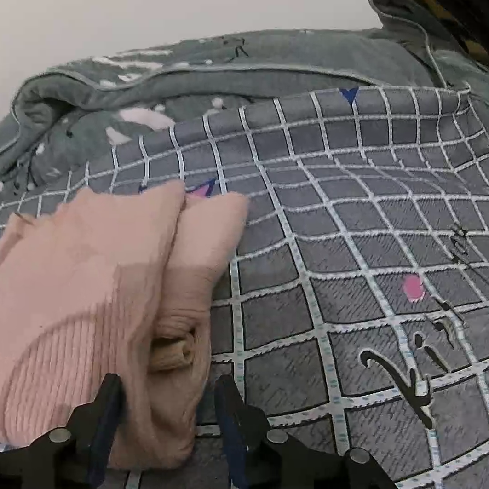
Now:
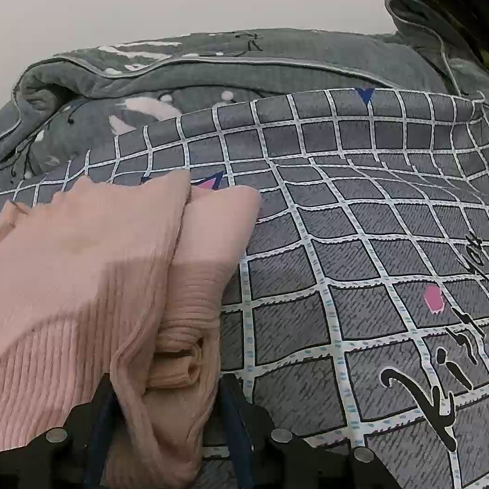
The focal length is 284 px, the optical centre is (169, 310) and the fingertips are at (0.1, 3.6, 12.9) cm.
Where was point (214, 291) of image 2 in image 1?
[205, 288]
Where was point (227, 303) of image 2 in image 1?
[218, 298]
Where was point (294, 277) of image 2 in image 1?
[279, 272]
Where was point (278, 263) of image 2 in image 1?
[264, 261]
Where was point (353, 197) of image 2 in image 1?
[337, 196]
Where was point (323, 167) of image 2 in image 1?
[310, 168]
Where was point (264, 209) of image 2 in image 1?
[253, 212]
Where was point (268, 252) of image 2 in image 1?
[256, 252]
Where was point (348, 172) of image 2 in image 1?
[334, 172]
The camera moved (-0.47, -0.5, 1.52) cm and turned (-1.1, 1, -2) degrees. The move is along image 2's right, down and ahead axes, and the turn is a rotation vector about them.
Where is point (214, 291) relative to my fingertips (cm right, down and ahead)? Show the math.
Same point in image 1: (205, 288)
Lens distortion: small
With the camera's turn undone = (205, 288) rotated by (1.1, -1, 2) degrees = (201, 284)
Shift in x = 201 - 214 = -13 px
Pixels from centre = 201 - 169 = 32 px
Depth = (focal length * move right - pixels from centre * move ahead) / shift = (284 * (-0.47) - 32 * 1.52) / (-13) = (-133.48 - 48.64) / (-13) = -182.12 / (-13) = 14.0 cm
Right of the camera = (x - centre x) * depth / focal length = (214 - 169) * 14.0 / 284 = 2.2 cm
Down from the camera = (y - centre y) * depth / focal length = (291 - 310) * 14.0 / 284 = -0.9 cm
From the fingertips = (right, down, depth) - fingertips = (2.2, -0.9, 14.0) - (0.1, 3.6, 12.9) = (2.1, -4.5, 1.1) cm
Would closing now pinch that exact spot? no
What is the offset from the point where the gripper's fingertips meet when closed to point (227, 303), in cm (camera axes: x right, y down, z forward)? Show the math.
Same point in image 1: (218, 298)
Lens distortion: small
With the camera's turn undone = (218, 298) rotated by (1.1, -1, 2) degrees = (213, 294)
Shift in x = 213 - 227 = -14 px
Pixels from centre = 213 - 169 = 44 px
Depth = (focal length * move right - pixels from centre * move ahead) / shift = (284 * (-0.47) - 44 * 1.52) / (-14) = (-133.48 - 66.88) / (-14) = -200.36 / (-14) = 14.3 cm
Right of the camera = (x - centre x) * depth / focal length = (227 - 169) * 14.3 / 284 = 2.9 cm
Down from the camera = (y - centre y) * depth / focal length = (303 - 310) * 14.3 / 284 = -0.4 cm
From the fingertips = (right, down, depth) - fingertips = (2.9, -0.4, 14.3) - (0.1, 3.6, 12.9) = (2.8, -4.0, 1.4) cm
Would closing now pinch that exact spot? no
